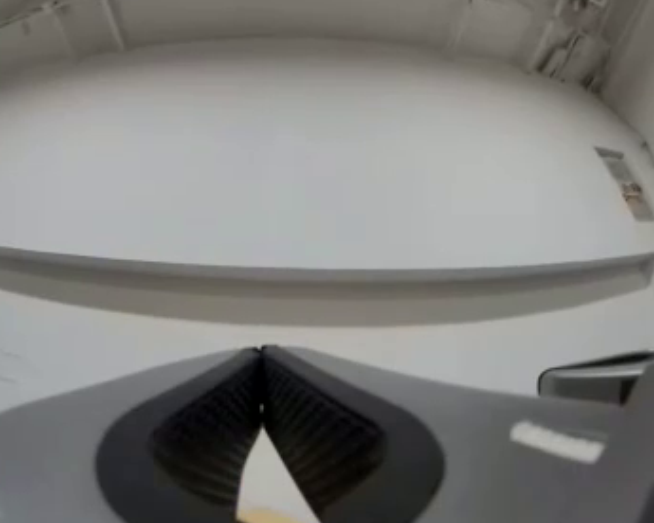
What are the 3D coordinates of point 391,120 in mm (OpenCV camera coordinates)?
(326, -644, 1258)

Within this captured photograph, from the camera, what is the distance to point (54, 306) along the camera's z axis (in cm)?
79.3

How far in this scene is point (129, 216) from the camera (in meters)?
0.841

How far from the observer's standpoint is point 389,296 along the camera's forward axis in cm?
107.4

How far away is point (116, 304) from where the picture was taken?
0.865 meters

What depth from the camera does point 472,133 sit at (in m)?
1.321

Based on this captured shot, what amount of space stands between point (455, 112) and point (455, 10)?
0.795 metres

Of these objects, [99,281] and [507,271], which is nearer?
[99,281]

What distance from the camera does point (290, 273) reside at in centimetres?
92.9

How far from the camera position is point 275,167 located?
1.032 metres

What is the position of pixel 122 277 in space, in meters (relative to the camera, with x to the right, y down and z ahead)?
(-0.760, 0.088, 0.903)

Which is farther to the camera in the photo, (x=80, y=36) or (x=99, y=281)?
(x=80, y=36)

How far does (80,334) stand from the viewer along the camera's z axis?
789 mm

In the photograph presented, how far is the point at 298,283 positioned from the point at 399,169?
0.601 m

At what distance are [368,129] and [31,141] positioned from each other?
1743 mm

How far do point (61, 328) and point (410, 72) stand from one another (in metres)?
2.151

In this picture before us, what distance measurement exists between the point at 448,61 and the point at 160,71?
1858mm

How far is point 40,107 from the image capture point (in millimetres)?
977

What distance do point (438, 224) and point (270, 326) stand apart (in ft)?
2.282

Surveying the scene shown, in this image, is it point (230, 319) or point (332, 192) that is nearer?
point (230, 319)

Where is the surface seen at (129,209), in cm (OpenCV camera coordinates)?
(-70.3, -17.3, 85.1)
